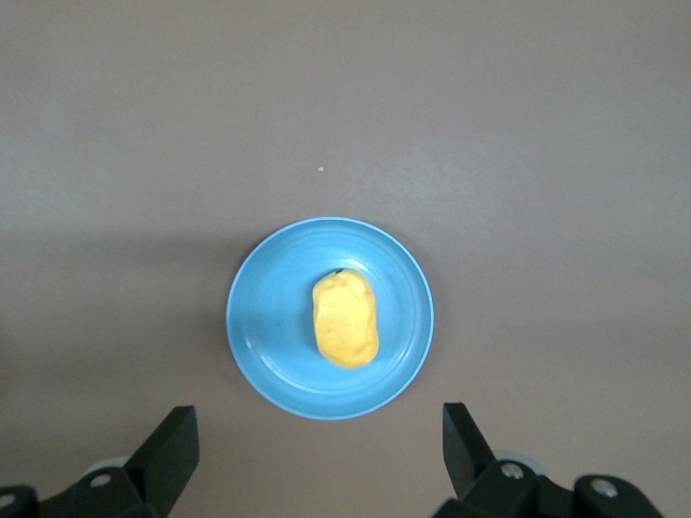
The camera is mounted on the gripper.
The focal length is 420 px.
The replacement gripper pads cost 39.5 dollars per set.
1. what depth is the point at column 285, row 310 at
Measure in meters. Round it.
0.41
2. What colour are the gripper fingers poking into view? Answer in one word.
Black
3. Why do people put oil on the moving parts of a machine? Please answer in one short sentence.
Oil reduces friction and wear between the moving parts.
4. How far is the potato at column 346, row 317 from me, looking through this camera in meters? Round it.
0.37
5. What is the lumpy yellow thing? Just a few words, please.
Possibly a potato
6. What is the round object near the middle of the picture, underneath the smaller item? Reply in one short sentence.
It is a plate.
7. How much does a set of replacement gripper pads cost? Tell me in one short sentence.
A set costs 39.5 dollars.
